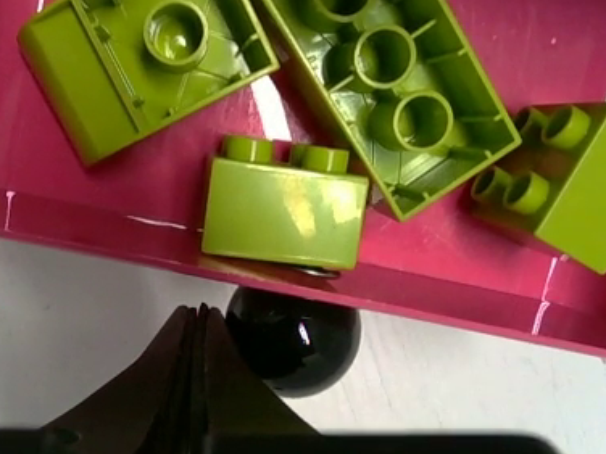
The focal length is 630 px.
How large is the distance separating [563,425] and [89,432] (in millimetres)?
230

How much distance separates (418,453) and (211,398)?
0.192 feet

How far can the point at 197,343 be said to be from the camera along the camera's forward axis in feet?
0.383

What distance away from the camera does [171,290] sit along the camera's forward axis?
0.219m

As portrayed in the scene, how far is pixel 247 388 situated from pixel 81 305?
5.42 inches

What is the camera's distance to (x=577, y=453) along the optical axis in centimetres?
25.9

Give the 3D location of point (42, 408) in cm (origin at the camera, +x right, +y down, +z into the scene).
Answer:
(-9.2, 6.4, 21.2)

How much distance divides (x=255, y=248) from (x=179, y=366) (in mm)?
48

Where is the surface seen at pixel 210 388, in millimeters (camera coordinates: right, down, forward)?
(-14, 24, 92)

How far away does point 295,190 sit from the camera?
0.148 metres

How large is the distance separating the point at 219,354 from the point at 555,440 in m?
0.196

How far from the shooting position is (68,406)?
21.4 centimetres

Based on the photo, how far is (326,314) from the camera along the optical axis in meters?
0.148

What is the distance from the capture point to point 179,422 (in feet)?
0.273

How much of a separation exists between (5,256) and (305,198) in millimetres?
119

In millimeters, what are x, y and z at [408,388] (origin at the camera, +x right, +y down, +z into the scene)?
(39, 61, 242)

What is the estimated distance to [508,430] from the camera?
25.2cm

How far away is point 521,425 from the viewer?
0.831 feet
